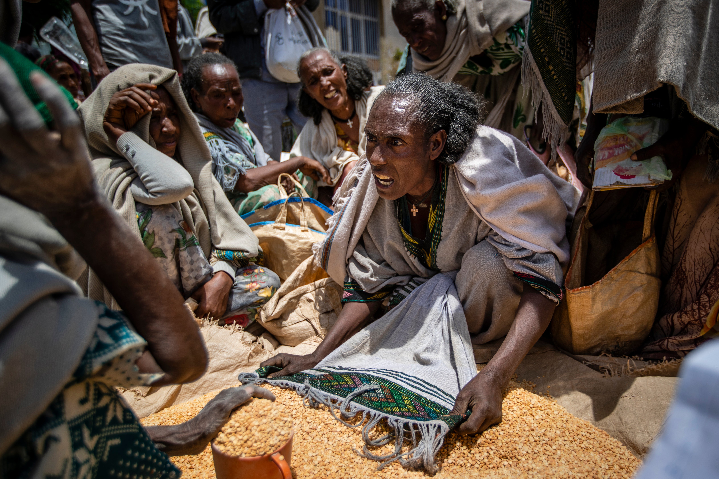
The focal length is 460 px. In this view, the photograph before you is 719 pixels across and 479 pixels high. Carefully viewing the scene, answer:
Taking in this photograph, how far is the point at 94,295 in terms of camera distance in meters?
2.57

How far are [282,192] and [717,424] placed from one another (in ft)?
10.2

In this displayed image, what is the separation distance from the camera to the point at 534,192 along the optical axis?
2408mm

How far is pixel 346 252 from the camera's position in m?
2.93

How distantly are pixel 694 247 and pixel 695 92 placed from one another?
0.83 metres

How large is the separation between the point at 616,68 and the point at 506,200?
764 mm

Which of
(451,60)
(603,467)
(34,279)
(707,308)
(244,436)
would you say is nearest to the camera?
(34,279)

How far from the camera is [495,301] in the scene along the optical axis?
2.49m

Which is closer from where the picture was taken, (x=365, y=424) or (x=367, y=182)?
(x=365, y=424)

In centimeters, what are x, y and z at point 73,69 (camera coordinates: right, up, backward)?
(-284, 169, -454)

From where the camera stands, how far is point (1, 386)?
31.7 inches

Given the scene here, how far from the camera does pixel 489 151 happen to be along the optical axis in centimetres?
249

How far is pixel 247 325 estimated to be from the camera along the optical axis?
3.07 metres

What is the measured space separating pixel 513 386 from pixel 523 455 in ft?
1.69

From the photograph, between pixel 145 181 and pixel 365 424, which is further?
pixel 145 181

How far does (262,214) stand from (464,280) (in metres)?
1.65

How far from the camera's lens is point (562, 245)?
2.52m

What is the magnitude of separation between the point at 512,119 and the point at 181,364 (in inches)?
146

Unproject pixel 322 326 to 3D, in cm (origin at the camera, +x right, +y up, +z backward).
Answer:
(-25, -58, -304)

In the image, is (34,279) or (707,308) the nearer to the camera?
(34,279)

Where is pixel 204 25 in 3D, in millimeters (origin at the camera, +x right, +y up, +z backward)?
(-2205, 3042, -6480)

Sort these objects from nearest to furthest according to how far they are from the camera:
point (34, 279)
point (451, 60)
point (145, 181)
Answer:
point (34, 279), point (145, 181), point (451, 60)

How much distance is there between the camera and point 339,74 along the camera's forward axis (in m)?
4.00
